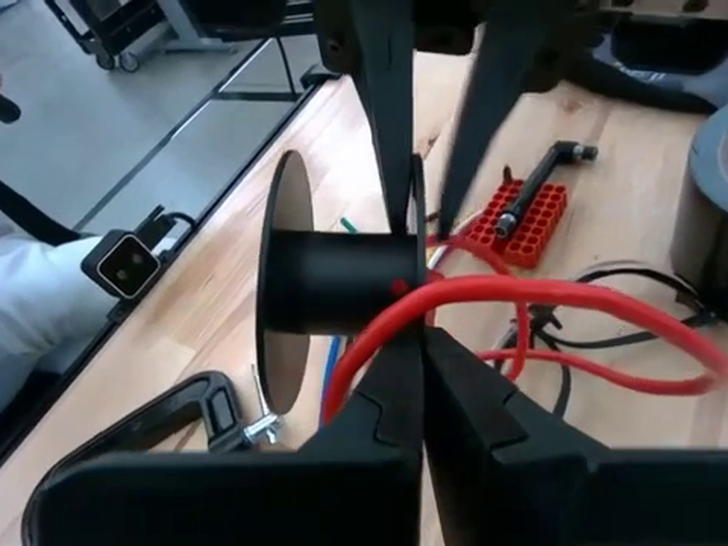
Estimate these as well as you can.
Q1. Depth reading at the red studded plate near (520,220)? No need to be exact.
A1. 320 mm

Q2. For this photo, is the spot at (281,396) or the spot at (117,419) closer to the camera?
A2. the spot at (281,396)

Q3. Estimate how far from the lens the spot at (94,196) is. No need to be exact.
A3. 2305 mm

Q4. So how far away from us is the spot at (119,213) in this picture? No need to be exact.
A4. 2142 mm

